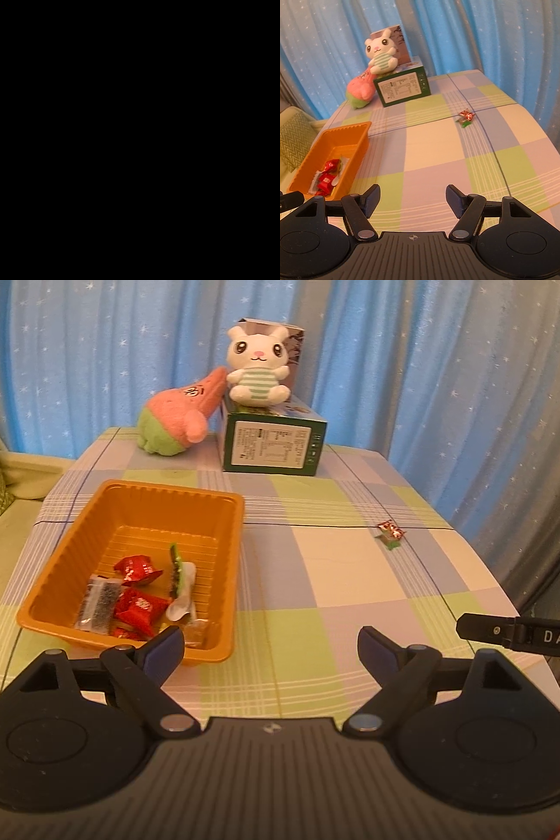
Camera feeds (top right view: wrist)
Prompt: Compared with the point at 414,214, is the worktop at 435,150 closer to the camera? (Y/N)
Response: N

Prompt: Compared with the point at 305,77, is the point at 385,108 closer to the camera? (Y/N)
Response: Y

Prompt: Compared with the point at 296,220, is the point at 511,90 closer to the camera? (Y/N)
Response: N

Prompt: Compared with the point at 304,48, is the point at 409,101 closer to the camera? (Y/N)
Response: Y

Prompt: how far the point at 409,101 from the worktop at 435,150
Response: 0.299 m

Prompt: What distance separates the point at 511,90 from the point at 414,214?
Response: 0.894 m

